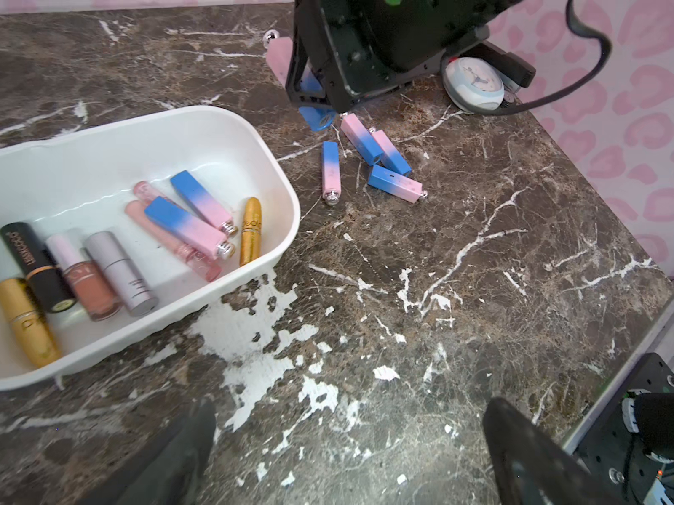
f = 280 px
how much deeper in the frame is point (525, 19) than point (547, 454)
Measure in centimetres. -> 46.6 centimetres
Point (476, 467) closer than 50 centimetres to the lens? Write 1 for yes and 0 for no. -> 1
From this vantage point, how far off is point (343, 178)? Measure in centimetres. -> 36.8 centimetres
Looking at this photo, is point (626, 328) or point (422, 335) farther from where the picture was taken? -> point (626, 328)
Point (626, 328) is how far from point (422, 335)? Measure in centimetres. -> 32.1 centimetres
